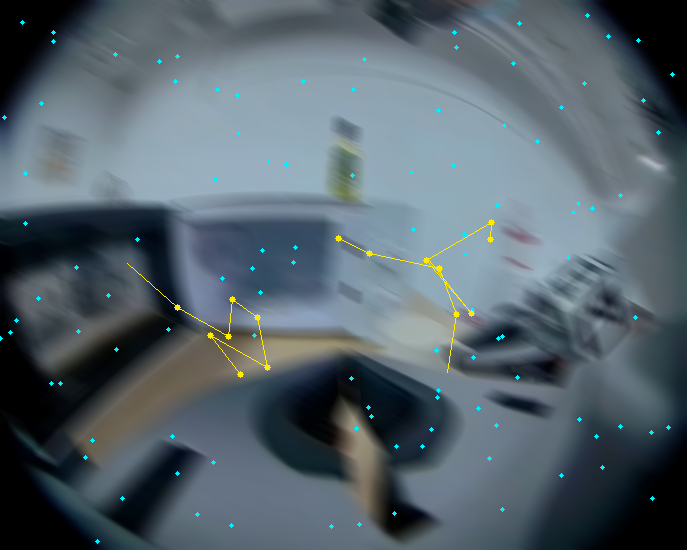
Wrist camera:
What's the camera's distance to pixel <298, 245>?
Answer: The image puts pixel <298, 245> at a depth of 50.6cm.
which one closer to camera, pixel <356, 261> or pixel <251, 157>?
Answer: Depth-wise, of pixel <356, 261> and pixel <251, 157>, the nearer is pixel <356, 261>.
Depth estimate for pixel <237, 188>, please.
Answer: The camera sees pixel <237, 188> at a depth of 81.1cm.
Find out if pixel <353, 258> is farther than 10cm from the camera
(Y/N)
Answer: Y
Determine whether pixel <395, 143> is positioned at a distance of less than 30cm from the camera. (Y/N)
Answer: N
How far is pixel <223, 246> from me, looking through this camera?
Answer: From where the picture was taken, pixel <223, 246> is about 39.1cm away.
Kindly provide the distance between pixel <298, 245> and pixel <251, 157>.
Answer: The real-world distance between pixel <298, 245> and pixel <251, 157> is approximately 78.2cm.
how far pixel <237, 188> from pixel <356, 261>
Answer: The distance of pixel <237, 188> from pixel <356, 261> is about 99.8cm.
